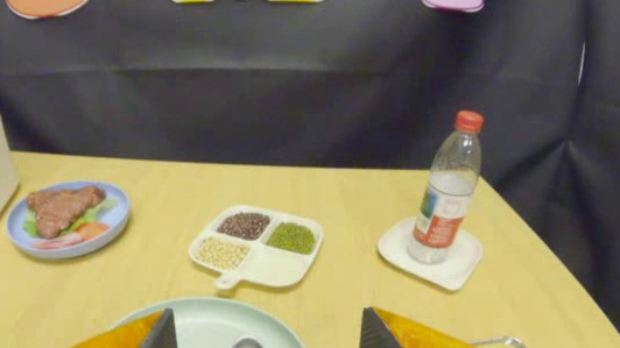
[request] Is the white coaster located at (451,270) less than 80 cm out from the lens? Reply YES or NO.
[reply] YES
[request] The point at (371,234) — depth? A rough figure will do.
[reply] 55 cm from the camera.
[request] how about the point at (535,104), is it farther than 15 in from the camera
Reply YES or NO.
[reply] YES
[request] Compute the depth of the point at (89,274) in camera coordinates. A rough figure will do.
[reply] It's roughly 40 cm from the lens.
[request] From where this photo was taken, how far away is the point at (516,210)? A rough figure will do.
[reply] It's about 97 cm away.
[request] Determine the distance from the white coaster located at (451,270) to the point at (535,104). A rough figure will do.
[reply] approx 67 cm
